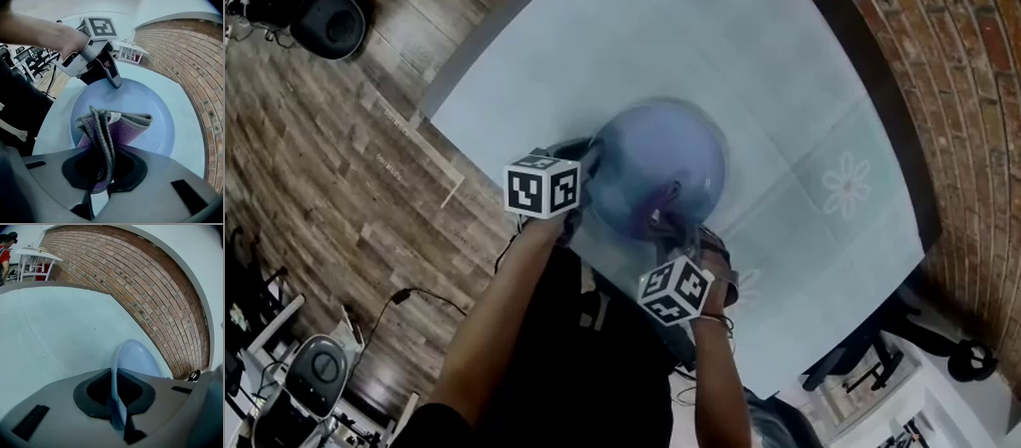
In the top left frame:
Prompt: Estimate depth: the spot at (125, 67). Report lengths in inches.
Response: The depth is 12.4 inches.

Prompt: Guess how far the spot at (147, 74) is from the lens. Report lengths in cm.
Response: Roughly 31.3 centimeters.

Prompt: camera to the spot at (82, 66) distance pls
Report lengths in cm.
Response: The spot at (82, 66) sits about 11.3 centimeters away.

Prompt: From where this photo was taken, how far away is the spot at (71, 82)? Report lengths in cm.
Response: I'd say 19.5 centimeters.

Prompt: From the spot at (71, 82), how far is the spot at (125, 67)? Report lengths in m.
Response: It's about 0.286 meters.

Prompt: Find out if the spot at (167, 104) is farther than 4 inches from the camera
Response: yes

